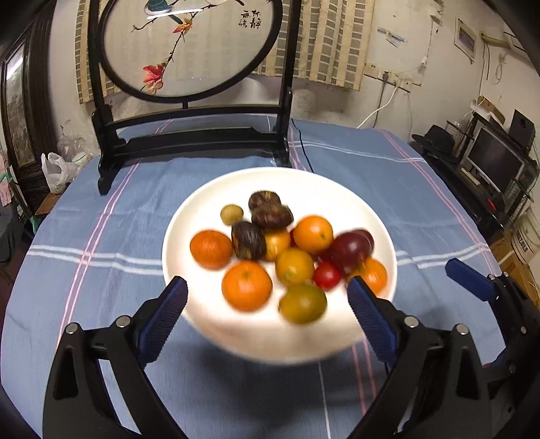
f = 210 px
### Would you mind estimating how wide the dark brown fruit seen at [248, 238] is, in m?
about 0.030 m

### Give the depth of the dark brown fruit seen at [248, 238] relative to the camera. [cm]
about 18.2 cm

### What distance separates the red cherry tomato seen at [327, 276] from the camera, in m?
about 0.186 m

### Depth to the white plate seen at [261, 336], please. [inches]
about 6.4 in

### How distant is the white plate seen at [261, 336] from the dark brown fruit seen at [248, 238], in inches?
about 3.5 in

